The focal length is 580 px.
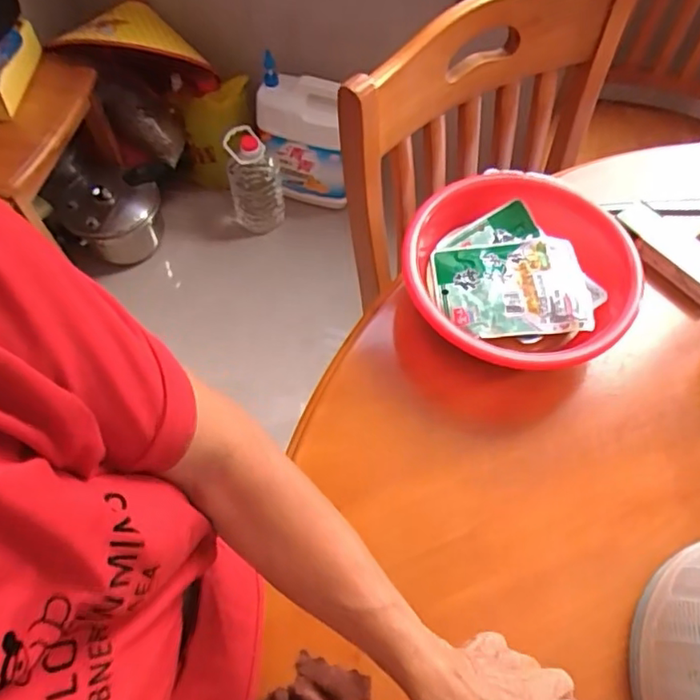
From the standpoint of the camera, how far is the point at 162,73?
1515 millimetres

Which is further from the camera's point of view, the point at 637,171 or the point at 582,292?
the point at 637,171

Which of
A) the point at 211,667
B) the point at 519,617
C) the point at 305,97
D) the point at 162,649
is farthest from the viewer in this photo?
the point at 305,97

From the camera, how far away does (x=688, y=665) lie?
40.9 cm

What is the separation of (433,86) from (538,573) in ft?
1.752

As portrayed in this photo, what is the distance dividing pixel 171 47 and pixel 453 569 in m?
1.280

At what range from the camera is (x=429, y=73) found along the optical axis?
2.164ft

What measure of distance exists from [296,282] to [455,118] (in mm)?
859

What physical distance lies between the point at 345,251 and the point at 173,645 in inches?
51.23

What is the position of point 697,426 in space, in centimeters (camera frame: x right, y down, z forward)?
(34.4, 7.6, 57.4)

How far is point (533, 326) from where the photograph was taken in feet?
1.871

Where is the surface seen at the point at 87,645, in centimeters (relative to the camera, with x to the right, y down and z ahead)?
(-12.6, 14.3, 28.0)

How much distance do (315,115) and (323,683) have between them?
127.5 centimetres

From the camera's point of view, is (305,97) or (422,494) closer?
(422,494)

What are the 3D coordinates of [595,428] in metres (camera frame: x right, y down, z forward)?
(0.238, 0.076, 0.563)

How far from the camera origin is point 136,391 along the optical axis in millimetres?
280

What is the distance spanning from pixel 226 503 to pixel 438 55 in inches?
21.66

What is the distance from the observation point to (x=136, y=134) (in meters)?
1.470

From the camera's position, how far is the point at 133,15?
53.09 inches

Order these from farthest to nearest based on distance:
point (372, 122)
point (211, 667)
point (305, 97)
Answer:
point (305, 97)
point (372, 122)
point (211, 667)

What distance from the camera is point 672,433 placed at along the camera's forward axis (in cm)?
56.9

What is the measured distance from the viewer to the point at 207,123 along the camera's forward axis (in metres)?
1.527

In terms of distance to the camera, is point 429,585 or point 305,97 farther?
point 305,97
